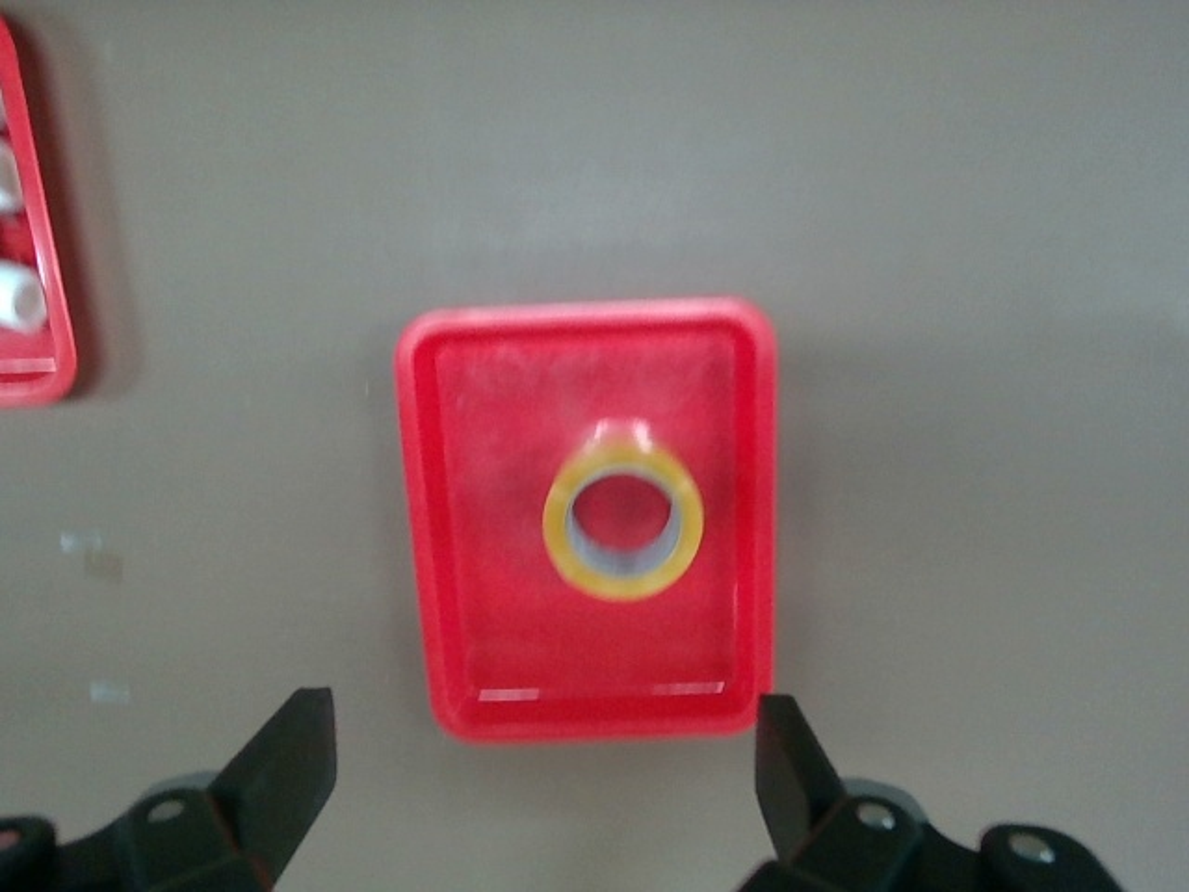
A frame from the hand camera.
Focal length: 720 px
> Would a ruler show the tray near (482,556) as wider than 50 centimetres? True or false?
False.
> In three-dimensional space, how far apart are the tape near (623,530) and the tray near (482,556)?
Approximately 11.1 centimetres.
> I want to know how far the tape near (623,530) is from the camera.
Approximately 55.2 centimetres.
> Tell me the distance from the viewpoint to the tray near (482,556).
Approximately 55.8 centimetres.
